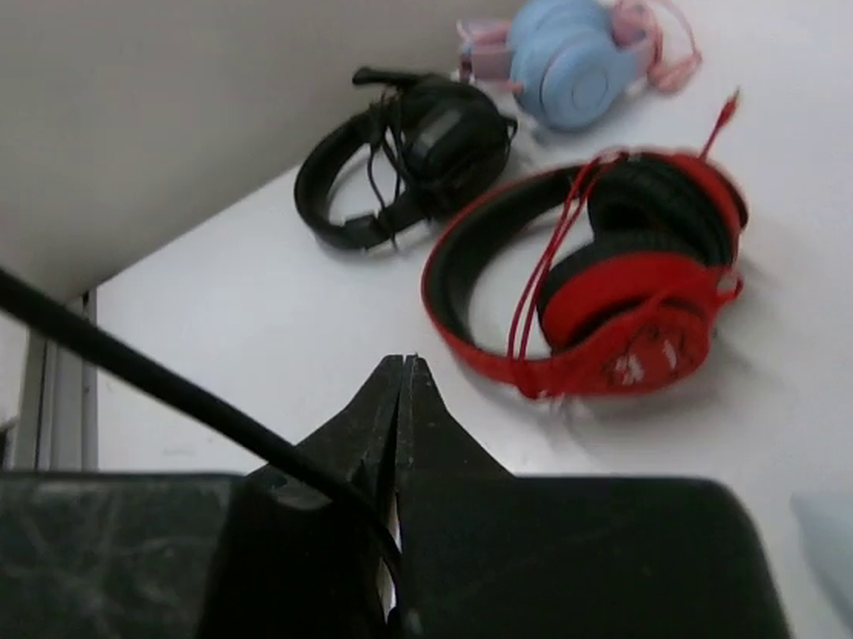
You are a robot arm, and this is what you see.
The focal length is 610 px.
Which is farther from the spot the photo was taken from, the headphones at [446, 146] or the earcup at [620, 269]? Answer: Probably the headphones.
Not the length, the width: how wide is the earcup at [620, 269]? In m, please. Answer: Approximately 0.036 meters.
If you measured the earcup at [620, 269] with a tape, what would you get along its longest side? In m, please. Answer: Around 0.076 meters long.
